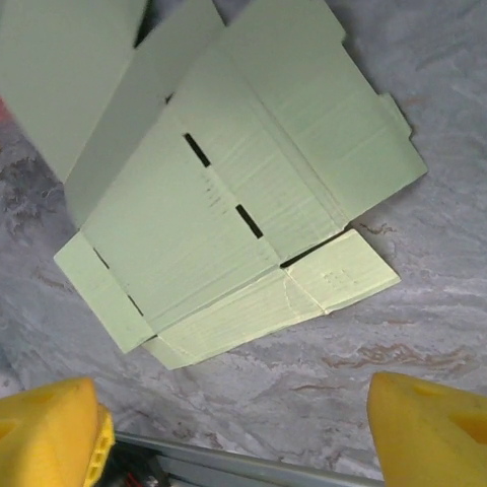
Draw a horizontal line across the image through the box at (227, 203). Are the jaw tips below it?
Yes.
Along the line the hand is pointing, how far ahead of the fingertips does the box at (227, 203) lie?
I'd say 12.4cm.
